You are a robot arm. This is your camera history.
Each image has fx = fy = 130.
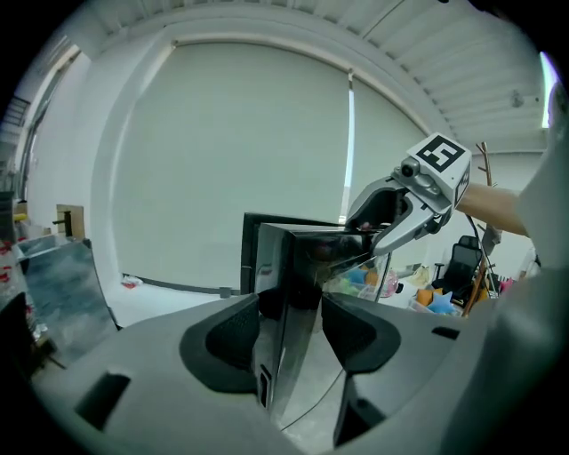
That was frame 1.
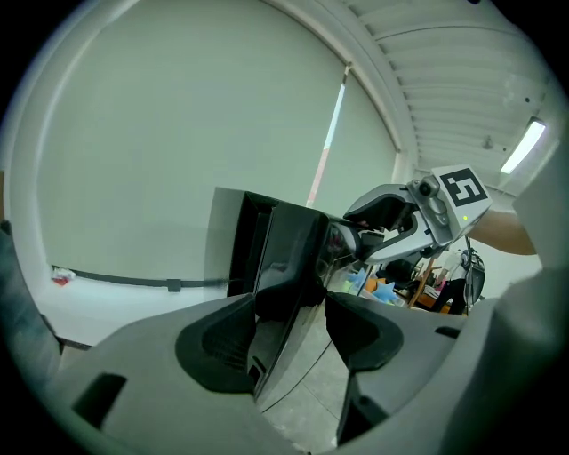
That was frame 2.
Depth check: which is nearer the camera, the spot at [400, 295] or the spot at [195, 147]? The spot at [195, 147]
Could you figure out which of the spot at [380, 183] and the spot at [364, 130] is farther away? The spot at [380, 183]
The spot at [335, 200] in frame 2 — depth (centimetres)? 117.4 cm
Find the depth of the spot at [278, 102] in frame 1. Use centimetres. 73.7 cm
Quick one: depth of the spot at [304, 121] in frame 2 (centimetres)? 75.5 cm
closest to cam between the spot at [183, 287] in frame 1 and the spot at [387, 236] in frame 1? The spot at [387, 236] in frame 1
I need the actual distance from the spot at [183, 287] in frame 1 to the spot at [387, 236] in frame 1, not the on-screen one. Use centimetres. 116.7 cm
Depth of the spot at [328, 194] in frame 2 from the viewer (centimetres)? 109.5 cm
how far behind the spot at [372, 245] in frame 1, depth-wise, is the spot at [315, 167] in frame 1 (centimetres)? 72.9 cm
